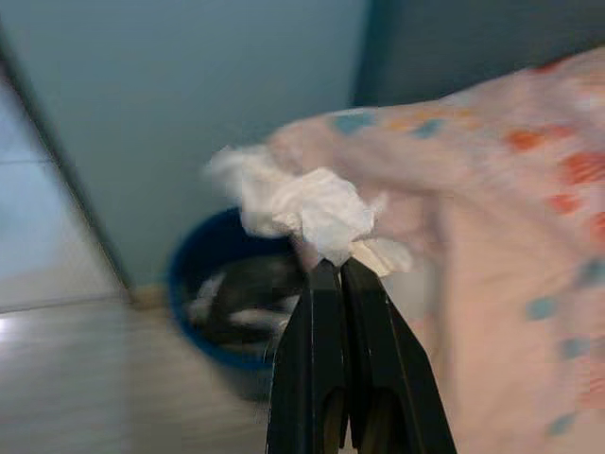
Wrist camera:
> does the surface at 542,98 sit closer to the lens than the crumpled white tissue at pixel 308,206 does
No.
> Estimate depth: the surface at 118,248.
75.0cm.
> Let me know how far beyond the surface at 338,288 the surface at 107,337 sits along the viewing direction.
74.3cm.
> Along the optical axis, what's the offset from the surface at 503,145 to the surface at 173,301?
31.4cm.
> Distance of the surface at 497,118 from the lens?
31.2cm.
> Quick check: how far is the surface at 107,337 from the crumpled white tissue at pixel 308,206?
86.9cm.
